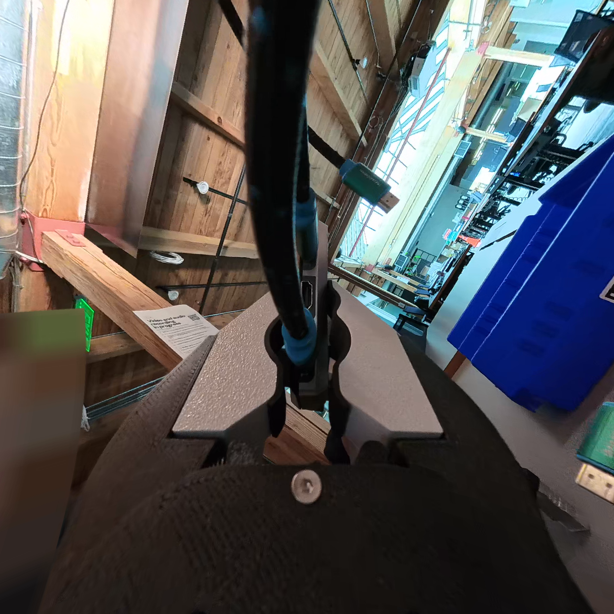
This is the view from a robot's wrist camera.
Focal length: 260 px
Prompt: Which is more close to camera, the spot at pixel (501, 377) or the spot at pixel (239, 278)?
Response: spot at pixel (501, 377)

Prompt: The spot at pixel (189, 23) is how far from the camera? (Unit: feet) Roughly is fine. Number only.
Response: 7

Prompt: Depth to the spot at pixel (229, 158), please. (Unit: feet) Roughly is fine. Number only.
Response: 10

Prompt: Looking at this photo, is the spot at pixel (521, 127) farther from the camera than the spot at pixel (270, 428)? Write 1 for yes and 0 for no.
Response: 1

Prompt: How long would a straight line from the spot at pixel (270, 428) to the spot at pixel (521, 127) be? (Unit: feet) Roughly is fine. Number only.
Response: 17

Prompt: At what distance from the camera does the spot at pixel (176, 3) appear? (Unit: feet) Roughly is fine. Number only.
Response: 4

